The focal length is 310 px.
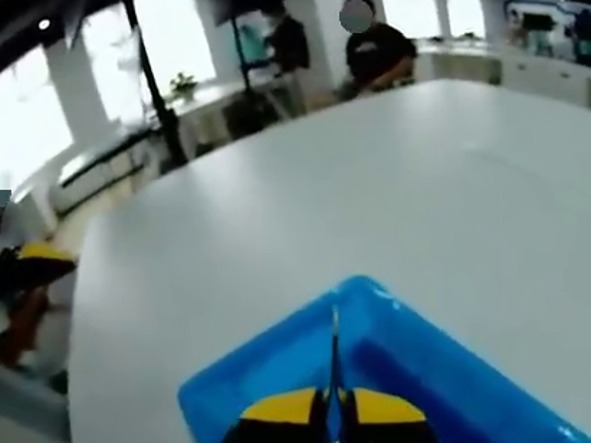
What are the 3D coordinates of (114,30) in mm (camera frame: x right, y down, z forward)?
(-2365, -2419, 2809)

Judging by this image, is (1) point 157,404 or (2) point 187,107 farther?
(2) point 187,107

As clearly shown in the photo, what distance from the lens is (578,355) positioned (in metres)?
0.121

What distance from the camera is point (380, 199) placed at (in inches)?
13.34

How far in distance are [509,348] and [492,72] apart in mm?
2954

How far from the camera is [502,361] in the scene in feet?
0.477

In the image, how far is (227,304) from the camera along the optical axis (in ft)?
0.840

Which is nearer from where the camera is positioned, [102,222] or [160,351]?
[160,351]

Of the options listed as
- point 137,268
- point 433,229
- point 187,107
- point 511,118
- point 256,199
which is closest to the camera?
point 433,229

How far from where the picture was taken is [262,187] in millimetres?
441

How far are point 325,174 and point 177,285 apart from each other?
24.7 centimetres

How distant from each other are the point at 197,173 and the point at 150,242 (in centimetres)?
22.5

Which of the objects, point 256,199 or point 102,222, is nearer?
point 256,199

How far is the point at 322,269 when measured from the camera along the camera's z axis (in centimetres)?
26.5

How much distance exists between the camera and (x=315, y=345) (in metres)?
0.168

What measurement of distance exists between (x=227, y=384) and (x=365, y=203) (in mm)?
252

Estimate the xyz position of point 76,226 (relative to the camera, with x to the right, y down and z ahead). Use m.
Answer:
(-2.497, 0.013, 2.829)

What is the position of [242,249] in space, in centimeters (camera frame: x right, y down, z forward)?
(-5.7, 2.9, 32.1)

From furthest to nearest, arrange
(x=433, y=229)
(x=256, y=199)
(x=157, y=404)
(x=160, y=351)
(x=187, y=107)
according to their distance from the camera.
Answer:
(x=187, y=107)
(x=256, y=199)
(x=433, y=229)
(x=160, y=351)
(x=157, y=404)

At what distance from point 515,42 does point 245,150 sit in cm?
503.2

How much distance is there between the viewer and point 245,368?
0.484 ft

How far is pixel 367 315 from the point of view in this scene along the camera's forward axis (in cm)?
17.2

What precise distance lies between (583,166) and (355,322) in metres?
0.433
